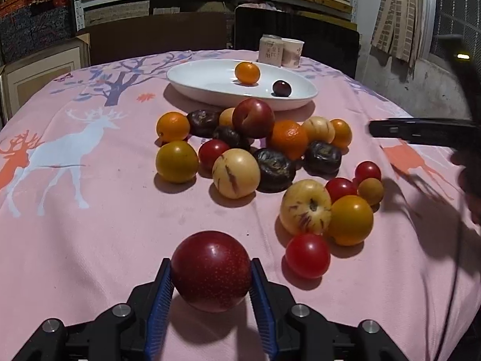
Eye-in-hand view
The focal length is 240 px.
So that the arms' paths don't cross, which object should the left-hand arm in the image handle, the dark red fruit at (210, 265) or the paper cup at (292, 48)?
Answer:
the dark red fruit
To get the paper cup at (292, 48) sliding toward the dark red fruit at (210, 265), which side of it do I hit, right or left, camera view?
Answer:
right
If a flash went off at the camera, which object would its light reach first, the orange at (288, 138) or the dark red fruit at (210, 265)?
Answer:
the dark red fruit
